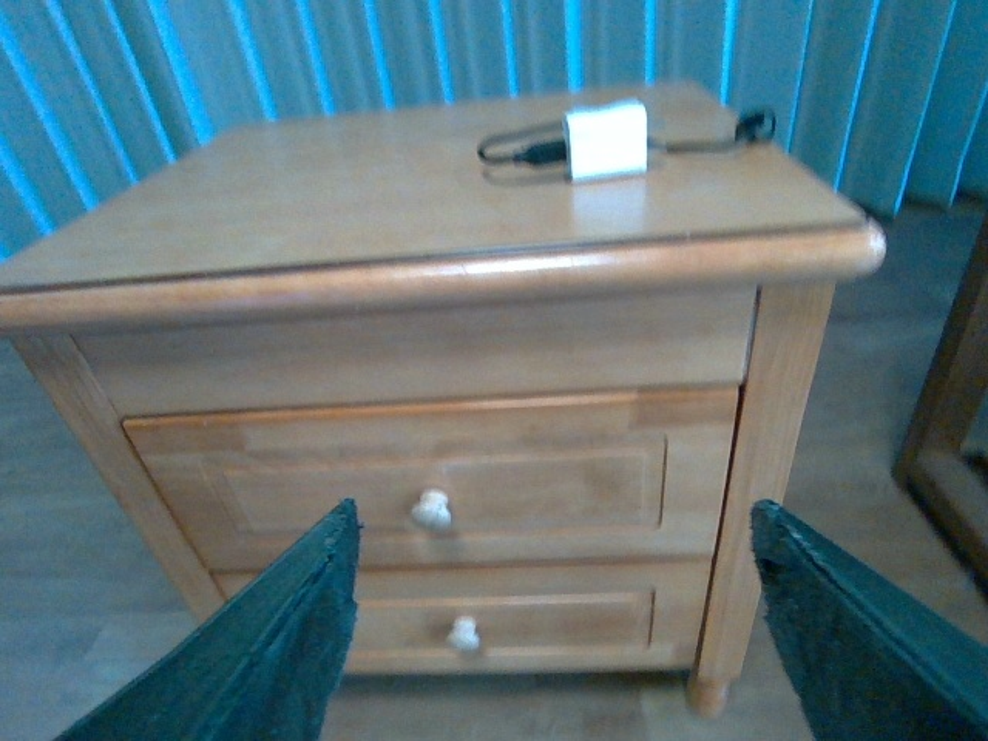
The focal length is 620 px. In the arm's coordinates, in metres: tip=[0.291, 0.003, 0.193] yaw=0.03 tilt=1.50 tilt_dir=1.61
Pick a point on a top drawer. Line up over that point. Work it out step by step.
Top drawer: pixel (541, 480)
Where the gripper would land: (569, 678)
Gap right in the picture ~ -0.012 m
Gap up in the picture ~ 0.216 m
Picture right, in the arm's axes = (cos(yaw), sin(yaw)) = (cos(0.03), sin(0.03)) = (1.000, 0.030)
Picture up, in the arm's axes = (-sin(yaw), cos(yaw)) = (-0.030, 1.000)
Move = gap right * picture right + gap up * picture up = -0.012 * (1.000, 0.030) + 0.216 * (-0.030, 1.000) = (-0.018, 0.216) m
New position = tip + move = (0.291, 0.003) + (-0.018, 0.216) = (0.273, 0.219) m
Distance to move = sqrt((-0.018)**2 + 0.216**2) = 0.217 m
Lined up before the move (within 0.02 m)? 0.217 >= 0.02, so no
